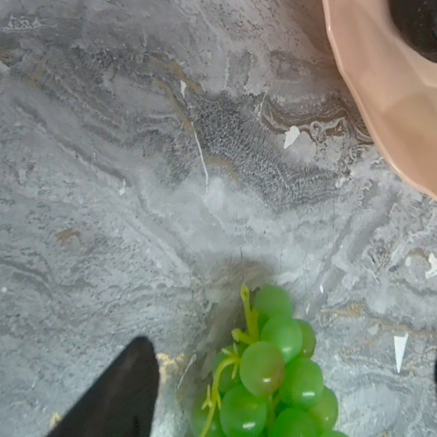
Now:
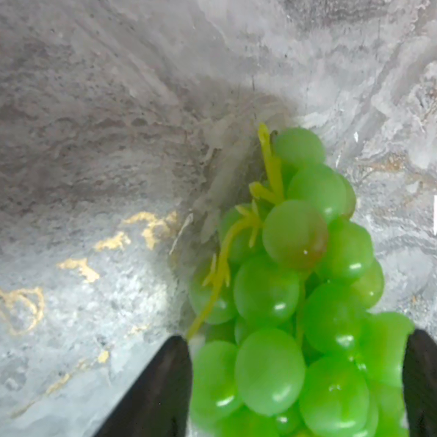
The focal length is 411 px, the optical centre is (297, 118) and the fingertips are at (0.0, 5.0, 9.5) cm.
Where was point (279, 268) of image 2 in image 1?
[251, 395]
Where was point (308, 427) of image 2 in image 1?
out of view
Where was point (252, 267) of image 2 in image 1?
[233, 395]
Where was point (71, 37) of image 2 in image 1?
[122, 231]
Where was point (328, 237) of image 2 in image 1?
[284, 369]
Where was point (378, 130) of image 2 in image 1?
[339, 283]
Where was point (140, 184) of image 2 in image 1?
[159, 331]
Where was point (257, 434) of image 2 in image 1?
out of view
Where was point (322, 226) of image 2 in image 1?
[281, 361]
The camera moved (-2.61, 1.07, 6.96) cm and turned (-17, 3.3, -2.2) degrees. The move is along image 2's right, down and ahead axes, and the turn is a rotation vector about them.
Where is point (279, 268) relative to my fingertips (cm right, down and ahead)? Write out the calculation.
In image 1: (251, 395)
Lens distortion: small
Corrected for the turn = (251, 395) rotated by (17, -3.3, 2.2) degrees = (227, 243)
Shift in x = 227 - 279 = -52 px
Pixels from centre = 227 - 297 = -70 px
Depth = (focal length * move right - pixels from centre * move ahead) / shift = (411 * (-2.61) - (-70) * 6.96) / (-52) = (-1072.71 - (-487.2)) / (-52) = -585.51 / (-52) = 11.3 cm
Right of the camera ~ -0.5 cm
Down from the camera ~ 3.8 cm
Offset = (right, down, depth) - fingertips = (-0.5, 3.8, 11.3) - (0.0, 5.0, 9.5) = (-0.5, -1.2, 1.8) cm
Between the fingers? no
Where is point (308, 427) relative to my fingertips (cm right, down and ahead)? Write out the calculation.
In image 1: out of view, so can't triangulate
Depth by eye ~ 10.6 cm
Right of the camera ~ 0.3 cm
Down from the camera ~ 7.5 cm
Offset = (right, down, depth) - fingertips = (0.3, 7.5, 10.6) - (0.0, 5.0, 9.5) = (0.3, 2.5, 1.1) cm
Between the fingers? no
